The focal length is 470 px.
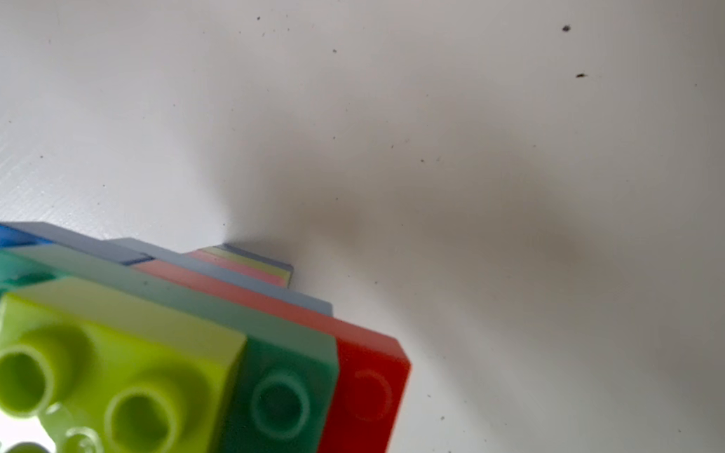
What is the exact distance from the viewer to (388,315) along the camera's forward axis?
0.650 feet

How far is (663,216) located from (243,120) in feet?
0.546

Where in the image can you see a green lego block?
[149, 400]

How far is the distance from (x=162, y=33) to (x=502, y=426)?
8.04 inches

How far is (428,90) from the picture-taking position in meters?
0.200

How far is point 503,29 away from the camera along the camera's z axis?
0.668 feet

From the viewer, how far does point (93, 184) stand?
18.1cm

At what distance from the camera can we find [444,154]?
20.1 centimetres

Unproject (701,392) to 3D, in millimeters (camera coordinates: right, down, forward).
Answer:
(126, 61, 214)

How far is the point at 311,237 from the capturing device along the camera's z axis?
0.636 feet

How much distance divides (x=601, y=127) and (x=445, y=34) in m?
0.068

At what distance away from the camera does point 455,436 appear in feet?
0.662

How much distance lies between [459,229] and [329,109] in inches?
2.70

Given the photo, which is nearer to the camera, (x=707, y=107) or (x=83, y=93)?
(x=83, y=93)

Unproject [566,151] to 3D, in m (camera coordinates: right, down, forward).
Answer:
(0.075, -0.027, 0.207)

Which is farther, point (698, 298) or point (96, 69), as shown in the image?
point (698, 298)

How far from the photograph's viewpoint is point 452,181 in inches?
7.92

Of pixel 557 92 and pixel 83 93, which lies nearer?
pixel 83 93
